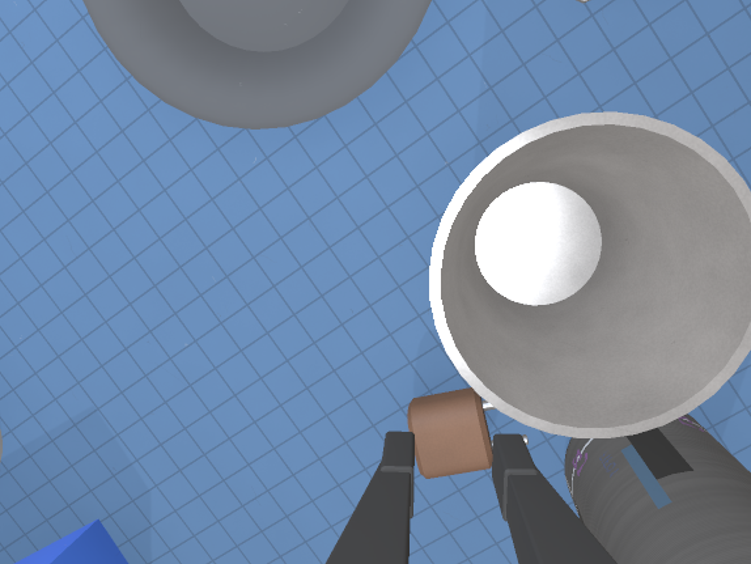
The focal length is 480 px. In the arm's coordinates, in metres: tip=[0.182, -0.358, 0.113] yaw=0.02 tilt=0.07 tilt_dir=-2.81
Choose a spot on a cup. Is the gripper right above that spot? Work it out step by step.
Cup: at (601, 275)
Where the gripper would land: (453, 341)
Error right in the picture ≈ 0.061 m
Error up in the picture ≈ 0.035 m
Picture right, in the arm's axes = (cos(yaw), sin(yaw)) = (cos(0.02), sin(0.02)) = (1.000, 0.020)
Picture up, in the arm's axes = (-sin(yaw), cos(yaw)) = (-0.020, 1.000)
Move = error right * picture right + error up * picture up = 0.061 * (1.000, 0.020) + 0.035 * (-0.020, 1.000) = (0.060, 0.036) m
New position = tip + move = (0.182, -0.358) + (0.060, 0.036) = (0.242, -0.322) m
Distance to move = sqrt(0.060^2 + 0.036^2) = 0.070 m
Lined up (within 0.02 m)? 0.070 >= 0.02, so no
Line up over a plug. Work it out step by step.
Plug: at (450, 433)
Where the gripper would land: (453, 341)
Error right in the picture ≈ -0.001 m
Error up in the picture ≈ -0.033 m
Picture right, in the arm's axes = (cos(yaw), sin(yaw)) = (cos(0.02), sin(0.02)) = (1.000, 0.020)
Picture up, in the arm's axes = (-sin(yaw), cos(yaw)) = (-0.020, 1.000)
Move = error right * picture right + error up * picture up = -0.001 * (1.000, 0.020) + (-0.033) * (-0.020, 1.000) = (0.000, -0.033) m
New position = tip + move = (0.182, -0.358) + (0.000, -0.033) = (0.182, -0.391) m
Distance to move = sqrt(0.000^2 + (-0.033)^2) = 0.033 m
Lined up already (within 0.02 m)? 0.033 >= 0.02, so no
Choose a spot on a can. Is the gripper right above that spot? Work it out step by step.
Can: at (684, 505)
Where the gripper would land: (453, 341)
Error right in the picture ≈ 0.071 m
Error up in the picture ≈ -0.025 m
Picture right, in the arm's axes = (cos(yaw), sin(yaw)) = (cos(0.02), sin(0.02)) = (1.000, 0.020)
Picture up, in the arm's axes = (-sin(yaw), cos(yaw)) = (-0.020, 1.000)
Move = error right * picture right + error up * picture up = 0.071 * (1.000, 0.020) + (-0.025) * (-0.020, 1.000) = (0.071, -0.024) m
New position = tip + move = (0.182, -0.358) + (0.071, -0.024) = (0.253, -0.382) m
Distance to move = sqrt(0.071^2 + (-0.024)^2) = 0.075 m
Lined up (within 0.02 m)? 0.075 >= 0.02, so no
